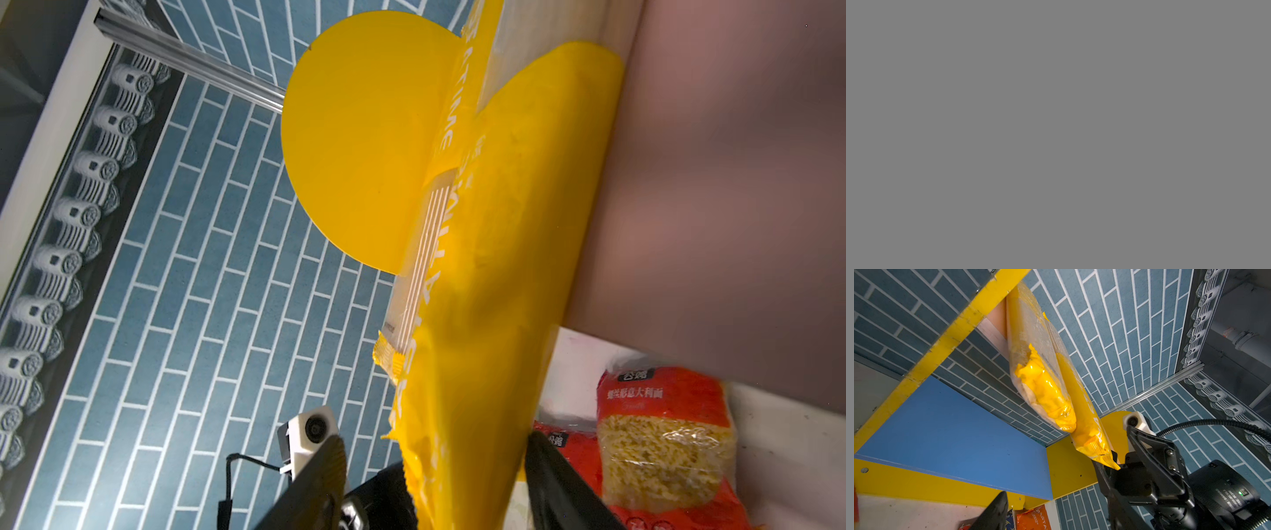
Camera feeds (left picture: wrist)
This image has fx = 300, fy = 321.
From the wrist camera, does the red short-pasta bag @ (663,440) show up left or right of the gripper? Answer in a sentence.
The side of the gripper that the red short-pasta bag @ (663,440) is on is the right.
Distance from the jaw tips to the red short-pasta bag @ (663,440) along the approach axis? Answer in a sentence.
In the gripper's forward direction, the gap from the tips to the red short-pasta bag @ (663,440) measures 17.4cm.
